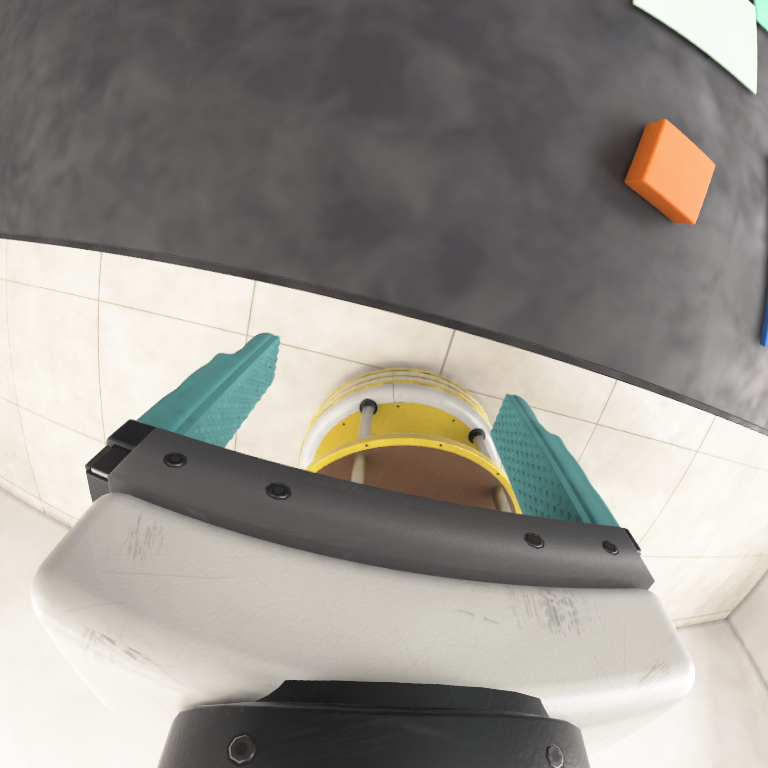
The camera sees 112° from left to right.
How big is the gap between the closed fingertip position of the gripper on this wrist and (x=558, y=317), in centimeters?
14.3

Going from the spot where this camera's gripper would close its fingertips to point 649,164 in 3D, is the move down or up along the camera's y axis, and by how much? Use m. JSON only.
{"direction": "up", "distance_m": 0.143}

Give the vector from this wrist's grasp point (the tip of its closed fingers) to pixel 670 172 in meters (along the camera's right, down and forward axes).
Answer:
(0.186, -0.141, -0.002)

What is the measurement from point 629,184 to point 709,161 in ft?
0.23

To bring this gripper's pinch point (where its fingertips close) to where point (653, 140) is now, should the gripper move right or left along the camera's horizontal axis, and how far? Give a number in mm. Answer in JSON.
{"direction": "right", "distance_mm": 175}

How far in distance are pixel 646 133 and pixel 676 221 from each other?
67 millimetres

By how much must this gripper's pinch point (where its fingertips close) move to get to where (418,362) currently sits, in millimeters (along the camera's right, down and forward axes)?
(100, -66, 976)

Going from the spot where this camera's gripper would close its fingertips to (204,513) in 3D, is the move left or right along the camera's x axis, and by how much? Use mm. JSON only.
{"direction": "left", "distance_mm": 32}

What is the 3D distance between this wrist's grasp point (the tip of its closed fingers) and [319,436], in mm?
880

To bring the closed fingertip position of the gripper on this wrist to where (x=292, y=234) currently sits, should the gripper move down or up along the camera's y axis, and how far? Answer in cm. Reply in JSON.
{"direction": "up", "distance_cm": 9.8}

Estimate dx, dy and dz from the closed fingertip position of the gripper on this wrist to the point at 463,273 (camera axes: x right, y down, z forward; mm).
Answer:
(48, -73, 56)

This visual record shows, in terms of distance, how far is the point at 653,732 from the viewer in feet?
3.64

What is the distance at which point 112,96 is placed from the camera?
0.620ft

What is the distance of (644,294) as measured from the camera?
0.788ft

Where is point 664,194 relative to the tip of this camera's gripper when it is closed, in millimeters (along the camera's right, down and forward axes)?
(181, -126, 4)

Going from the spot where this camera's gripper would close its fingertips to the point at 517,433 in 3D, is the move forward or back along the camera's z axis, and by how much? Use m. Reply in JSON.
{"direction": "back", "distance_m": 0.025}

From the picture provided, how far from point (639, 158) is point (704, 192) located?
0.180 feet

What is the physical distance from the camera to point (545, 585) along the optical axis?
0.06m

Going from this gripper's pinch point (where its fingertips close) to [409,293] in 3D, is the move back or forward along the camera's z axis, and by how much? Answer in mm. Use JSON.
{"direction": "forward", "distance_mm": 62}

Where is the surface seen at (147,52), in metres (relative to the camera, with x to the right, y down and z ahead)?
(-0.175, -0.245, 0.177)
